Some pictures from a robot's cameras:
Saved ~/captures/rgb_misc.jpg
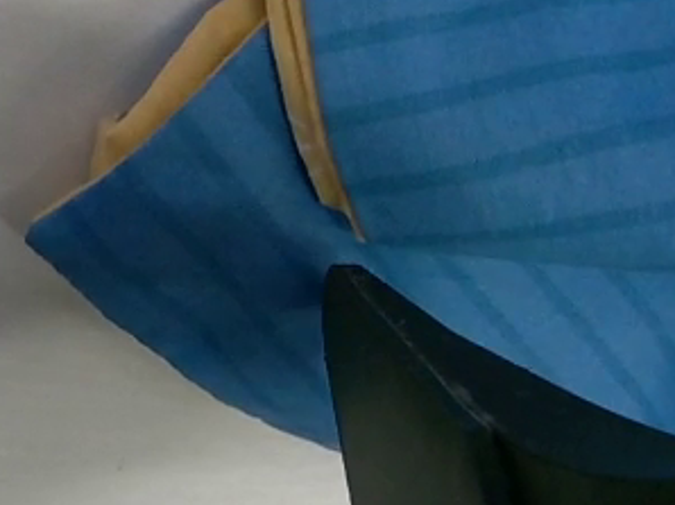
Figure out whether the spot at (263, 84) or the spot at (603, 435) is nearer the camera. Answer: Depth-wise, of the spot at (603, 435) and the spot at (263, 84), the nearer is the spot at (603, 435).
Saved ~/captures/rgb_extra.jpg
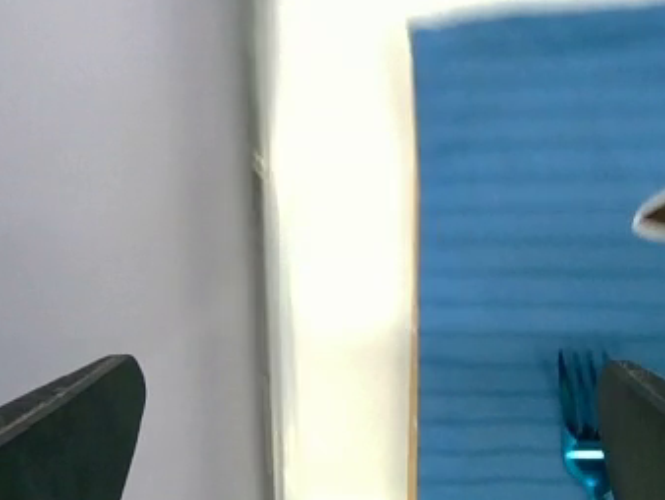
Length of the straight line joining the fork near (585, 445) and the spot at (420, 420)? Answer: The segment joining the fork near (585, 445) and the spot at (420, 420) has a length of 2.5 inches.
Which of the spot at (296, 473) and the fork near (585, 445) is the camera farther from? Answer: Measured from the camera, the farther of the spot at (296, 473) and the fork near (585, 445) is the spot at (296, 473).
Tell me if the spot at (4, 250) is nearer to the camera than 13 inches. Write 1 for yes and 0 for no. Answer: 1
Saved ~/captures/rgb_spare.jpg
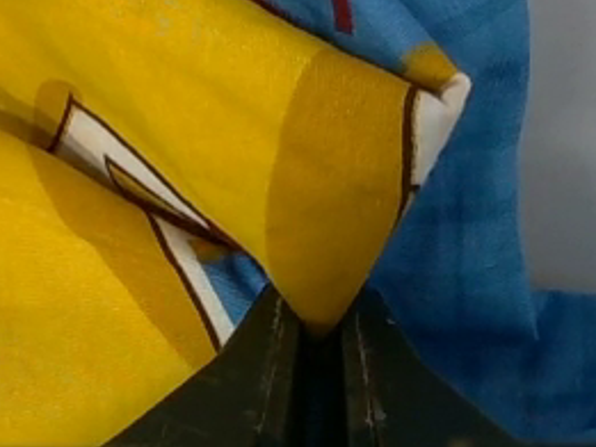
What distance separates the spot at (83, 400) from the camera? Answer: Along the camera's viewing axis, the spot at (83, 400) is 6.5 inches out.
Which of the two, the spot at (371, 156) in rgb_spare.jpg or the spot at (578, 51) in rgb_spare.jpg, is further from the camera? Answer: Out of the spot at (371, 156) in rgb_spare.jpg and the spot at (578, 51) in rgb_spare.jpg, the one further from the camera is the spot at (578, 51) in rgb_spare.jpg.
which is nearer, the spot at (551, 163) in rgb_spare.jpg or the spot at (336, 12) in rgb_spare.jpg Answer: Of the two, the spot at (551, 163) in rgb_spare.jpg and the spot at (336, 12) in rgb_spare.jpg, the one nearest the camera is the spot at (336, 12) in rgb_spare.jpg.
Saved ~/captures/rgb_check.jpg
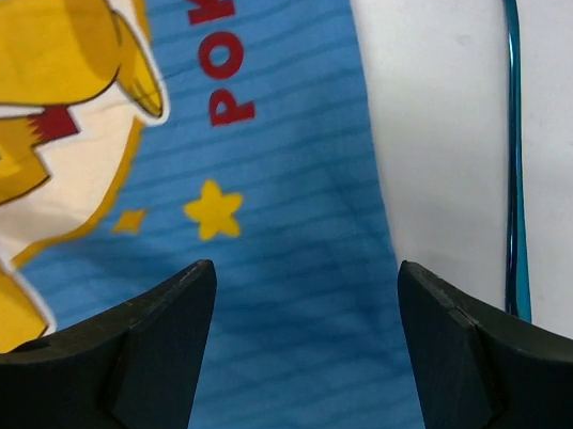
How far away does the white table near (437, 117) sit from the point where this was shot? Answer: The scene depth at the white table near (437, 117) is 7.1 inches.
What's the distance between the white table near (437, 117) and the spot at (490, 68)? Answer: The white table near (437, 117) and the spot at (490, 68) are 1.2 inches apart.
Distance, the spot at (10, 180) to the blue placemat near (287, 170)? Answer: The actual distance between the spot at (10, 180) and the blue placemat near (287, 170) is close to 5.0 inches.
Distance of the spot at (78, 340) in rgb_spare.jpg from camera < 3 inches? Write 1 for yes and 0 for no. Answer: 0
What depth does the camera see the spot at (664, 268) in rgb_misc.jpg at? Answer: From the look of it, the spot at (664, 268) in rgb_misc.jpg is 7.3 inches from the camera.
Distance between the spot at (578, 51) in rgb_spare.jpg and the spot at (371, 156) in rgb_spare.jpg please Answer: A straight line from the spot at (578, 51) in rgb_spare.jpg to the spot at (371, 156) in rgb_spare.jpg would be 2.3 inches long.
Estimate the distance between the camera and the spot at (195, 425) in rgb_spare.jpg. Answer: The camera sees the spot at (195, 425) in rgb_spare.jpg at a depth of 3.5 inches.
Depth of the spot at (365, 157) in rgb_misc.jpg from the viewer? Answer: Relative to the camera, the spot at (365, 157) in rgb_misc.jpg sits at a depth of 6.2 inches.
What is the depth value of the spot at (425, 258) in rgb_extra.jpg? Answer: The spot at (425, 258) in rgb_extra.jpg appears at a camera distance of 11.5 inches.
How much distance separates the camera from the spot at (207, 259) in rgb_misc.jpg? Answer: Looking through the camera, the spot at (207, 259) in rgb_misc.jpg is about 6.2 inches away.
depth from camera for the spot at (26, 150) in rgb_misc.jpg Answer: The spot at (26, 150) in rgb_misc.jpg is at a depth of 5.4 inches.
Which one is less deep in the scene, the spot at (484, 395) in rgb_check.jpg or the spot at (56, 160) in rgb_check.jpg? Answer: Comparing the spot at (484, 395) in rgb_check.jpg with the spot at (56, 160) in rgb_check.jpg, the nearer to the camera is the spot at (484, 395) in rgb_check.jpg.
